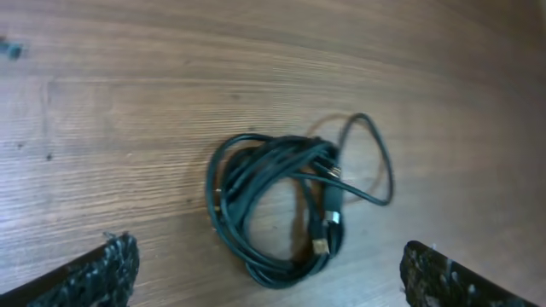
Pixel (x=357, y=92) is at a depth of 32.8 cm.
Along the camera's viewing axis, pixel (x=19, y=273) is 16.8 cm out.
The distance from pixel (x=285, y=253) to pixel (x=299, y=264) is 1.6 cm.
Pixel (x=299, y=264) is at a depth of 25.5 cm.
